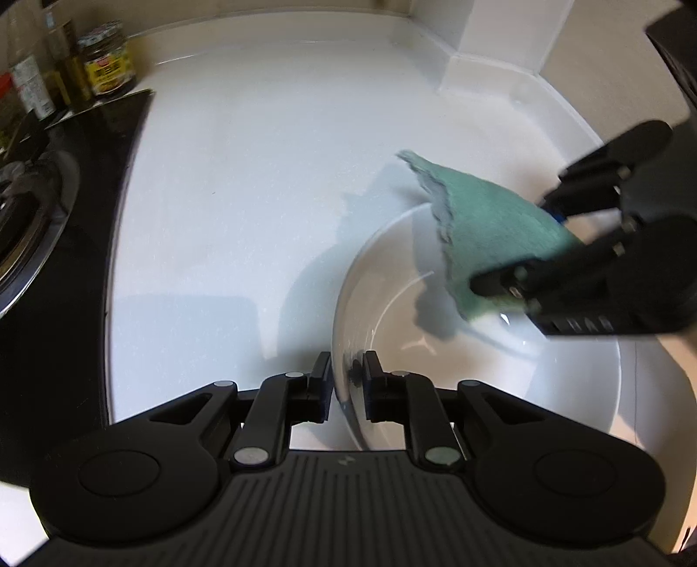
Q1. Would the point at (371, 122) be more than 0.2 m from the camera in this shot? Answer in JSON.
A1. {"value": true}

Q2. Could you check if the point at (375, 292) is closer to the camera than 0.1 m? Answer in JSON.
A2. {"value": false}

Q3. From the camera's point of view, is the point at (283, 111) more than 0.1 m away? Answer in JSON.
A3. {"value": true}

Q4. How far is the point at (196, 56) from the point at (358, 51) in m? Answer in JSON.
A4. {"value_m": 0.209}

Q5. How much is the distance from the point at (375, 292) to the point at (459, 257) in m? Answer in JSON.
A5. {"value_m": 0.049}

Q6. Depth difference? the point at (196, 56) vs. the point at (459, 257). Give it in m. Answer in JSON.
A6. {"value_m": 0.141}

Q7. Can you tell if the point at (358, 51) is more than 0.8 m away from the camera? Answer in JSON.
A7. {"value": false}

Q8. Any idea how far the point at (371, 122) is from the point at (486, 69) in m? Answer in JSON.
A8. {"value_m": 0.180}

